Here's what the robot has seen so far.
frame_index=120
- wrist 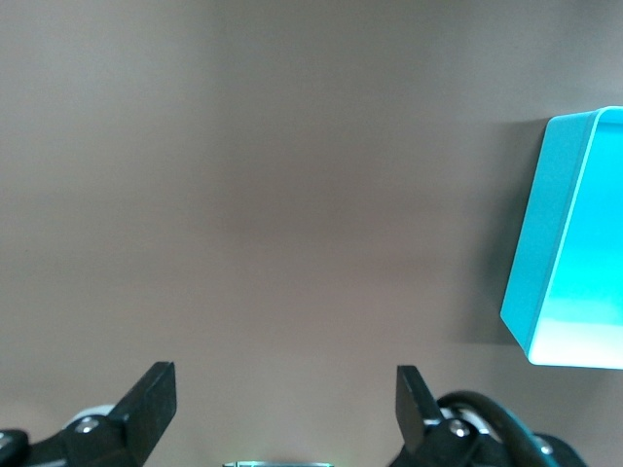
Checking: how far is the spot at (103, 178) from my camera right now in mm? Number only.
508
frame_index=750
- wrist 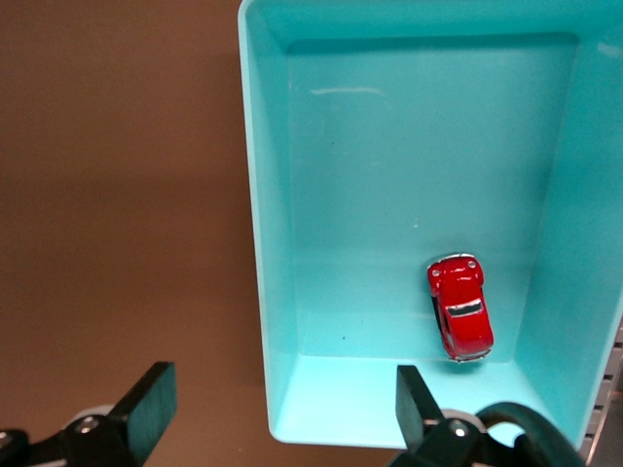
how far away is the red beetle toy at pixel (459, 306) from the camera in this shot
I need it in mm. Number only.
326
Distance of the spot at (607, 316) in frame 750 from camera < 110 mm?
No.
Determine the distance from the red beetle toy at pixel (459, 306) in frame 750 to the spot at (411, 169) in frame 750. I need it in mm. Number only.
125
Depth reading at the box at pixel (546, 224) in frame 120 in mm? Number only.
478
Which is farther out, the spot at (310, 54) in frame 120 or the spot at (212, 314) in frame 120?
spot at (212, 314) in frame 120
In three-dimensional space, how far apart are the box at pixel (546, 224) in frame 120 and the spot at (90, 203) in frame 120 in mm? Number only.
608
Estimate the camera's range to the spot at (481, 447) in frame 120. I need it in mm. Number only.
100
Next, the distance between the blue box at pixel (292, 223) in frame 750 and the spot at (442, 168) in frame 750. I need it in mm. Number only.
139
